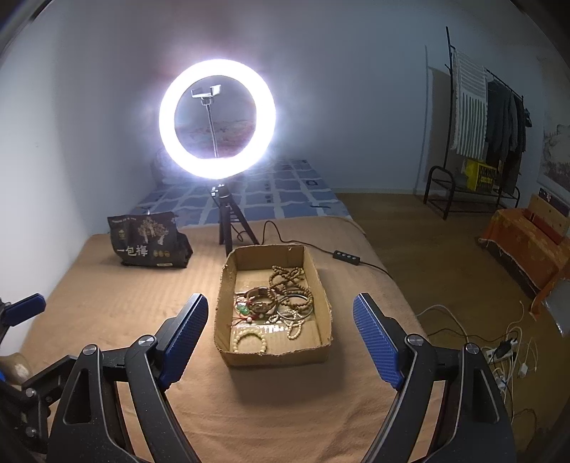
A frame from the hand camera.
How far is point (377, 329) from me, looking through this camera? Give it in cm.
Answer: 8.4 cm.
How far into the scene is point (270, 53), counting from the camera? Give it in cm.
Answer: 122.0 cm.
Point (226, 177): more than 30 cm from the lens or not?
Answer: Yes.
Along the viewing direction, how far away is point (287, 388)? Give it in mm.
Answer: 271 mm.
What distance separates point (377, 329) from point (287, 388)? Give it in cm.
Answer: 26.6 cm.
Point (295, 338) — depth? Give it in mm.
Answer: 343 mm.
